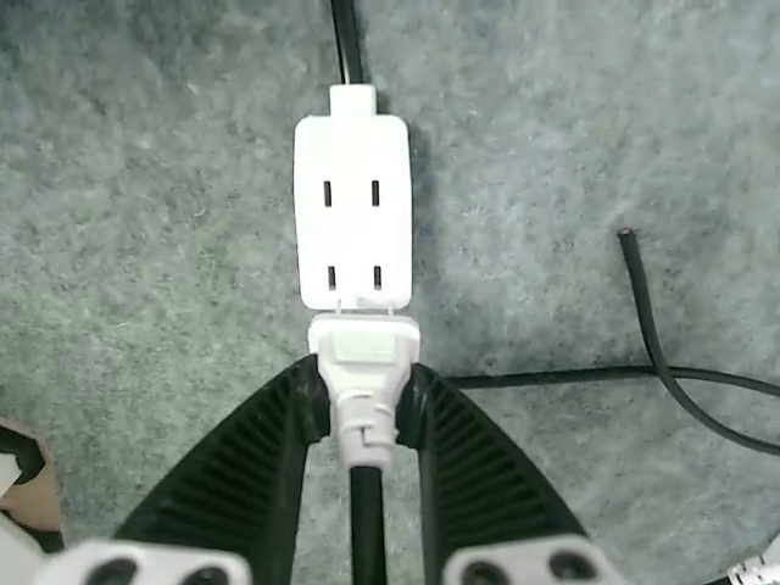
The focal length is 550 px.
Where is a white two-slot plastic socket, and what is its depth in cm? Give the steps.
Pixel: (350, 173)
Edge pixels: (295, 197), (411, 197)
Span in the image = 411 - 295 = 116 px
Real span ~ 2.9 cm
Depth = focal length * real span / span in the image = 550 * 2.9 / 116 = 13.8 cm
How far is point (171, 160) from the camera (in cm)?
15.6
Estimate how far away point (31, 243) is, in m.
0.169
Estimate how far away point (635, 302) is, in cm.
17.0
